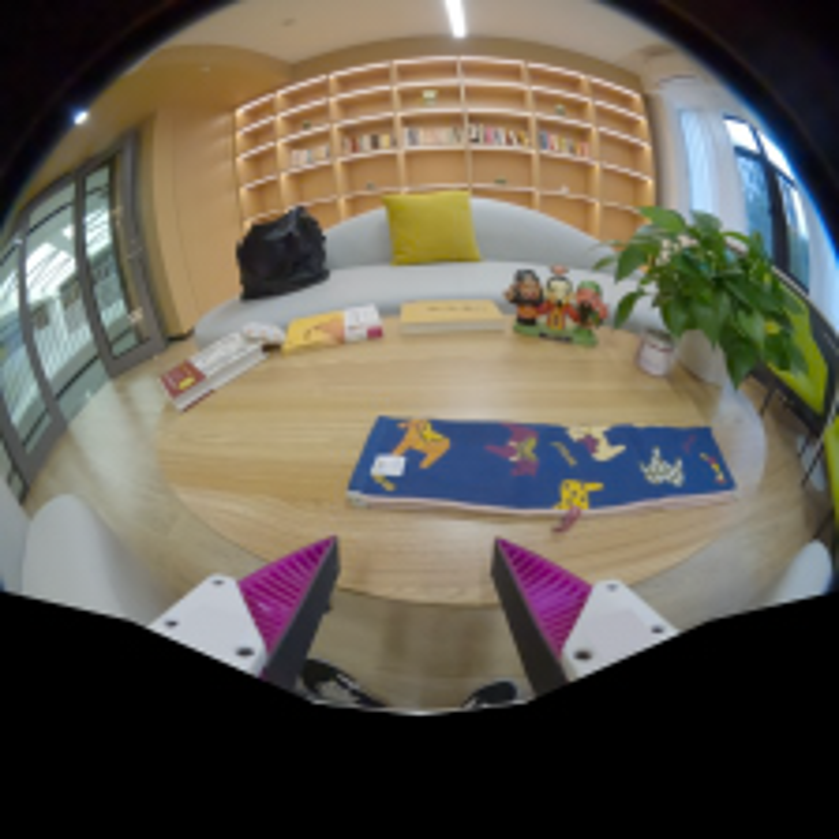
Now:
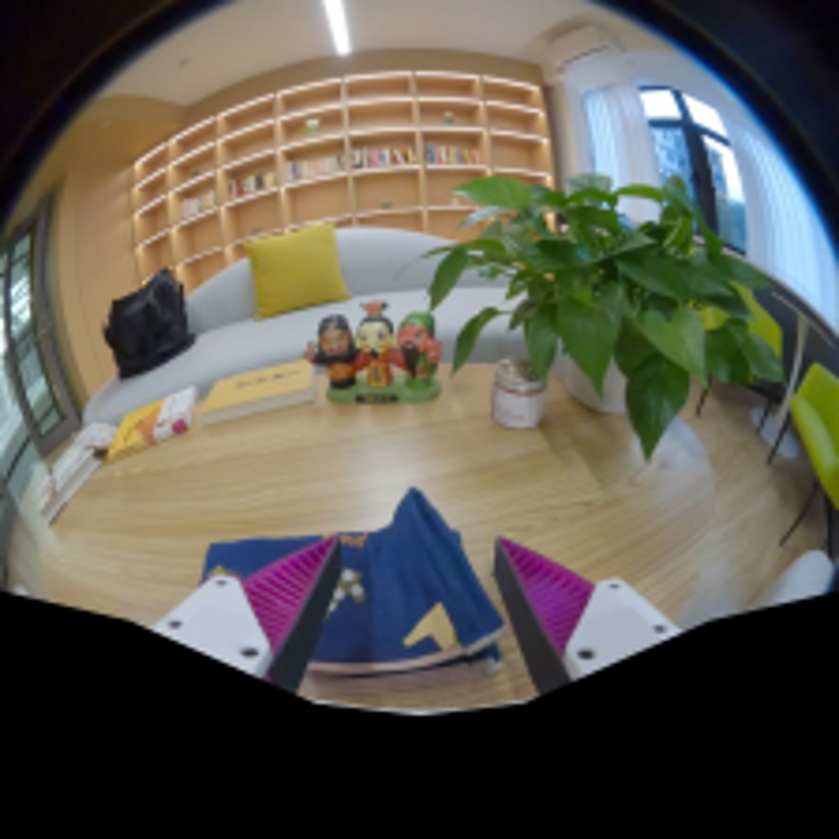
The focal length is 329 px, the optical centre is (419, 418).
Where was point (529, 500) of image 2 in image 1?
[666, 415]
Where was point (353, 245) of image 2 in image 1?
[486, 214]
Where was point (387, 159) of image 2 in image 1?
[503, 139]
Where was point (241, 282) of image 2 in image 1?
[376, 230]
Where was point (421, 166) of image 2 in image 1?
[535, 151]
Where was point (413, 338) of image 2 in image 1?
[590, 299]
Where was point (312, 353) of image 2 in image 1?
[512, 294]
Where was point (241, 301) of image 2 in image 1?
[375, 247]
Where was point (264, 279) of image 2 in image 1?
[403, 230]
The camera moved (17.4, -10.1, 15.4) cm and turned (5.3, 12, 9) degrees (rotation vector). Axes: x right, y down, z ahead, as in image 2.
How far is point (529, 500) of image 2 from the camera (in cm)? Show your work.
Match in image 1: (666, 415)
Lens distortion: too large to triangulate
Depth ≈ 31.5 cm
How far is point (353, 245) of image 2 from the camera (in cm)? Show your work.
Match in image 1: (486, 214)
Lens distortion: too large to triangulate
Depth ≈ 129.2 cm
